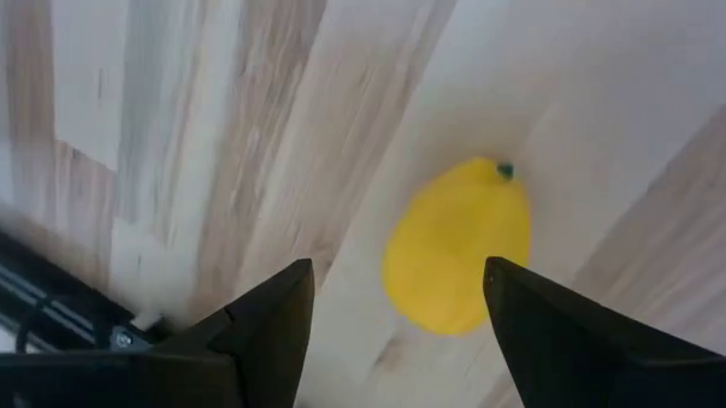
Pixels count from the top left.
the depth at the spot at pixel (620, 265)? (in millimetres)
The camera is 149 mm from the spot at pixel (620, 265).

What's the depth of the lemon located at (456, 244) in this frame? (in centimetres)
Its depth is about 15.0 cm.

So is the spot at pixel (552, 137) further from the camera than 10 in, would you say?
no

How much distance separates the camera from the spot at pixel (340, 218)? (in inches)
Its depth is about 7.2 in.

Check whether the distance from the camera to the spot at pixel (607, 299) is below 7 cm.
no

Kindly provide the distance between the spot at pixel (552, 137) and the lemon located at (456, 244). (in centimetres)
I get 5.2 cm.

